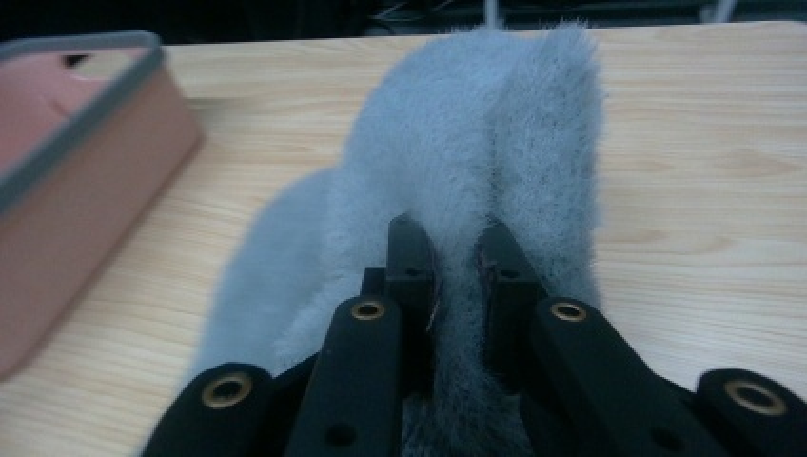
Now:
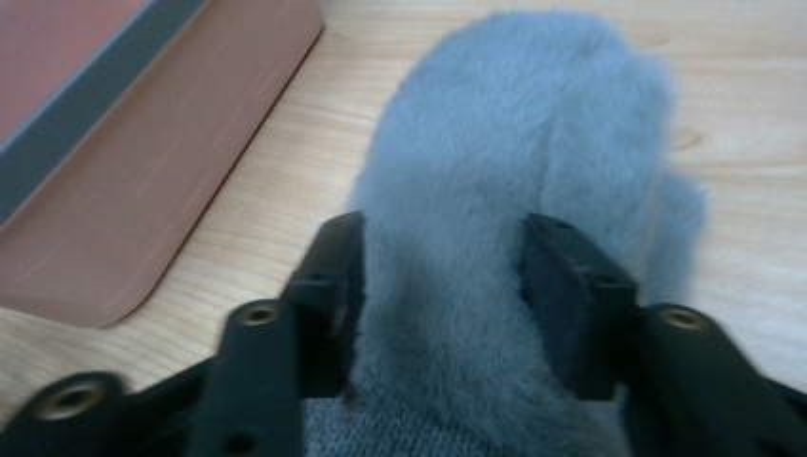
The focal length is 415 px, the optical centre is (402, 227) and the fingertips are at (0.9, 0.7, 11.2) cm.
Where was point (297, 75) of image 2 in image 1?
[175, 175]
